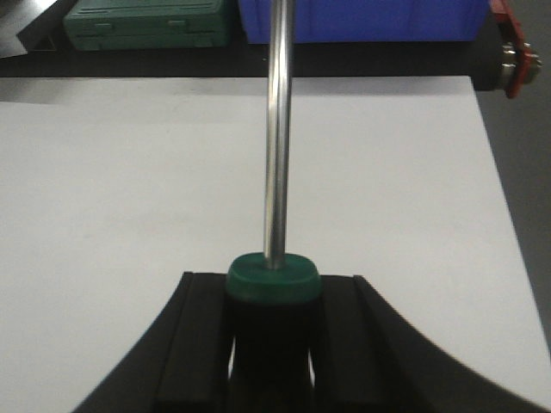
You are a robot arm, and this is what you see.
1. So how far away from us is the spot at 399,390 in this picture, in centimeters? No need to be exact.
7cm
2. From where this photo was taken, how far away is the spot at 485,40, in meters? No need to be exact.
0.81m
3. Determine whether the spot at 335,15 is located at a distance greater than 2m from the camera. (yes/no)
no
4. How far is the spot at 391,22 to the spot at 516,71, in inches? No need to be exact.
10in
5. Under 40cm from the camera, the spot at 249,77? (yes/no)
no
